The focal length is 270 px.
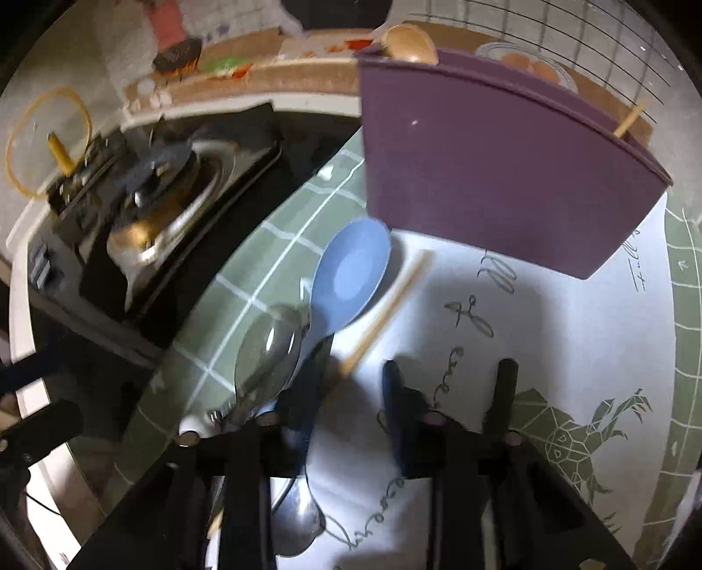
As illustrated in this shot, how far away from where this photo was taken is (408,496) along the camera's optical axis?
99mm

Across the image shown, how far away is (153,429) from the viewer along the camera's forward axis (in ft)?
0.363

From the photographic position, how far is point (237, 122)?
0.176 m

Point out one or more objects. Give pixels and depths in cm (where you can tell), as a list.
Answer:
- wooden spoon (410, 44)
- metal spoon (270, 355): 13.3 cm
- blue spoon (351, 276): 14.4 cm
- black handle (504, 386): 11.8 cm
- stick (630, 118)
- chopstick (386, 311): 14.4 cm

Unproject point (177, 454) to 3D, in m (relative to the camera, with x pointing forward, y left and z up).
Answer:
(0.057, 0.050, -0.045)

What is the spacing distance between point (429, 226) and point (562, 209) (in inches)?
3.27

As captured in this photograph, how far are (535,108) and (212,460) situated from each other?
0.171 metres

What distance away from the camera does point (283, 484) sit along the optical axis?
0.104 m

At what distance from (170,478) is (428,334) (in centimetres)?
13.0

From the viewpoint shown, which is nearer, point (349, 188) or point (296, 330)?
point (296, 330)

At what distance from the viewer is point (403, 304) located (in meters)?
0.145

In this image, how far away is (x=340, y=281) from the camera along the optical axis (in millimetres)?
147

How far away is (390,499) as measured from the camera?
0.099 metres

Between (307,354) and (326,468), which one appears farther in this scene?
(307,354)

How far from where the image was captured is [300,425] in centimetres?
7.7

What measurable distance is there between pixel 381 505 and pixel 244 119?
27.6 centimetres

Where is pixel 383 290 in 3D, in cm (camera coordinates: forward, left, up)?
(15.0, -1.9, 0.5)

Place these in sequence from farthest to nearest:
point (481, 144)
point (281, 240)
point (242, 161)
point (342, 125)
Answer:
point (342, 125), point (242, 161), point (281, 240), point (481, 144)
